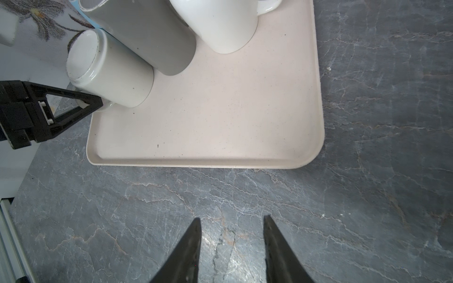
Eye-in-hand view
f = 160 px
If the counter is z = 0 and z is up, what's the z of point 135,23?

89 millimeters

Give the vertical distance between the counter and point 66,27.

31 millimeters

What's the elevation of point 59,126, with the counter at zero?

79 millimeters

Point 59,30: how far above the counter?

38 millimeters

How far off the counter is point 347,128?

0 millimeters

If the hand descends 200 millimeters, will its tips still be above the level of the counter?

nope

